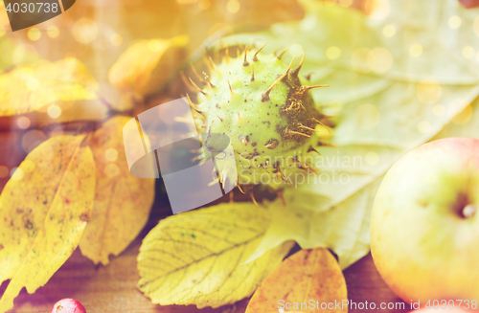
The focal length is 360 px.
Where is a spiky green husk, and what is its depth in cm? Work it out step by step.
Pixel: (260, 117)
Opposite edges: (226, 55), (290, 183)
Size in the image = sqrt((290 - 226)**2 + (183 - 55)**2) = 143 px
True size ~ 4.7 cm
Depth = focal length * true size / size in the image = 360 * 4.7 / 143 = 11.8 cm
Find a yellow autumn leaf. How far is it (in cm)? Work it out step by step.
Pixel: (207, 257)
Opposite edges: (140, 274), (291, 243)
Size in the image = sqrt((291 - 140)**2 + (274 - 243)**2) = 154 px
True size ~ 5.7 cm
Depth = focal length * true size / size in the image = 360 * 5.7 / 154 = 13.3 cm
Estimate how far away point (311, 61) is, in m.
0.151
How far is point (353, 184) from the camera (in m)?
0.145
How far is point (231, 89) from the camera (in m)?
0.113
